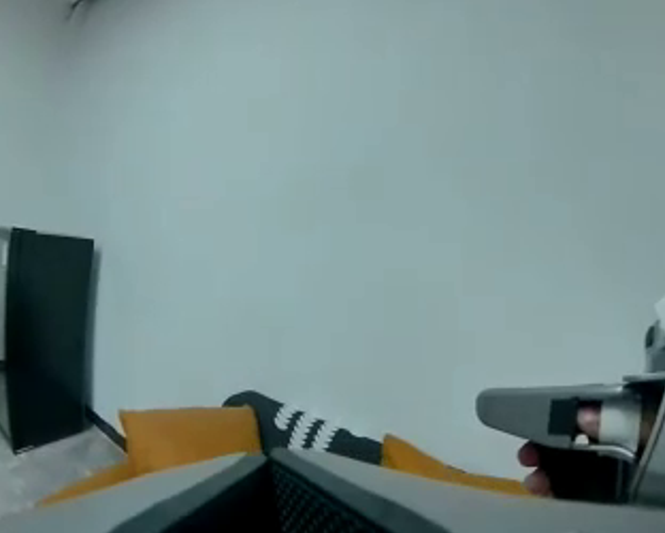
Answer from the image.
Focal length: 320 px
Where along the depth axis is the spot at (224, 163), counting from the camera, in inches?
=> 40.5
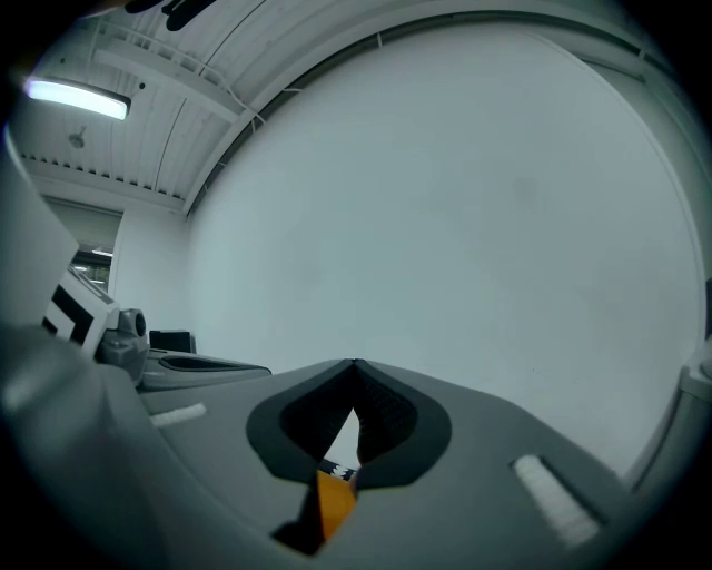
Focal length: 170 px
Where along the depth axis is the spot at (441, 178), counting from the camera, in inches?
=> 13.6
